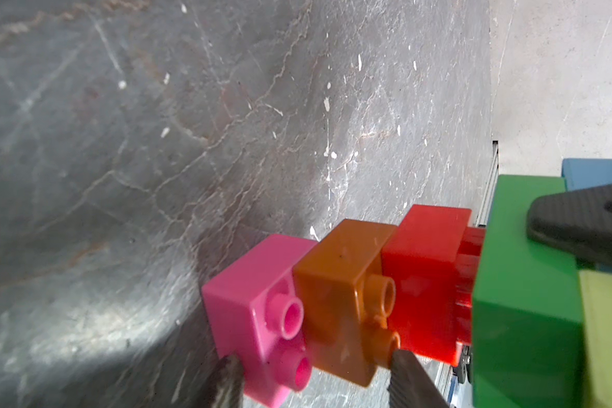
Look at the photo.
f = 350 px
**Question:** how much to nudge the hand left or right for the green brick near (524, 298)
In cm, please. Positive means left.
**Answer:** -4.0

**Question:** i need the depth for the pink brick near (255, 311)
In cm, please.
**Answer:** 7.9

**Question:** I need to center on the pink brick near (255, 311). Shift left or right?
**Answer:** left

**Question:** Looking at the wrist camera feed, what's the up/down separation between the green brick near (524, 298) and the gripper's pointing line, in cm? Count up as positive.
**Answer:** 3.9

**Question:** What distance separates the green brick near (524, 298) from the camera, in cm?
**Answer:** 6.7

